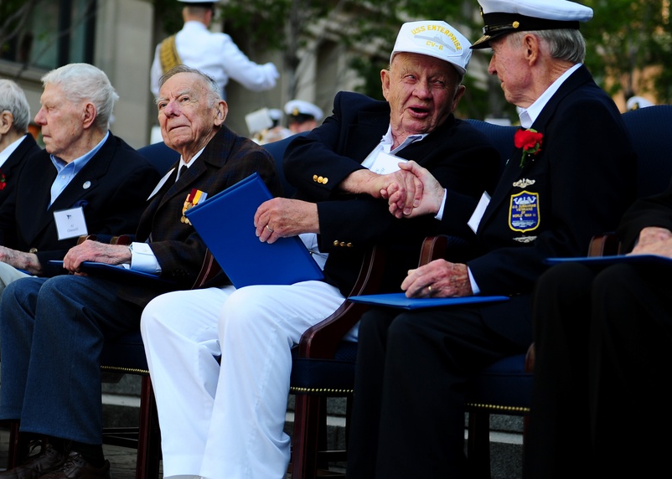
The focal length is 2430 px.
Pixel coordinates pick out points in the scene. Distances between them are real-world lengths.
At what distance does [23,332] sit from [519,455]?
2.30 metres

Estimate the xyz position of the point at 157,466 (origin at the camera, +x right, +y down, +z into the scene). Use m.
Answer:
(-0.68, 0.87, 9.25)

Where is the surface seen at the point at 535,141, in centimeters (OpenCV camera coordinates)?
(64, -32, 785)

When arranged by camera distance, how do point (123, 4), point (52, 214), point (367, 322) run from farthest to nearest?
1. point (123, 4)
2. point (52, 214)
3. point (367, 322)

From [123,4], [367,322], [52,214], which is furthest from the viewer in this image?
[123,4]

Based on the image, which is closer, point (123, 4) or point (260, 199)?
point (260, 199)

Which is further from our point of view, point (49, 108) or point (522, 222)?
point (49, 108)

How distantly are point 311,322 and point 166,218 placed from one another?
6.02ft

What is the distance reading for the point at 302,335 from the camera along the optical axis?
816 cm

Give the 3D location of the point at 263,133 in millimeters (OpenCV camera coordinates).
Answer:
(-728, -1065, 24440)

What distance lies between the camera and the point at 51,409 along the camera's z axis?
9.30 m

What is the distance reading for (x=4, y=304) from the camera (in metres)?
9.89

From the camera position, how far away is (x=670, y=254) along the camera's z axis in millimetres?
6749

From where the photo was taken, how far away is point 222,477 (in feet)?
25.8

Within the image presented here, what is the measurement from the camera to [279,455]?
8044 millimetres

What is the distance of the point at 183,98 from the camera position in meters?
10.2

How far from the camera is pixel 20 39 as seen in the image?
3865 cm

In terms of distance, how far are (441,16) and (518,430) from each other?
2763 cm

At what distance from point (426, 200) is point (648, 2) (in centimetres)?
4108

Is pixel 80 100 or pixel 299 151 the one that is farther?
pixel 80 100

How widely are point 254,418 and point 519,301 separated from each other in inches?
41.0

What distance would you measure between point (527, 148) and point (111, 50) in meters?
35.0

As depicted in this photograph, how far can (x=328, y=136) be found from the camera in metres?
9.55
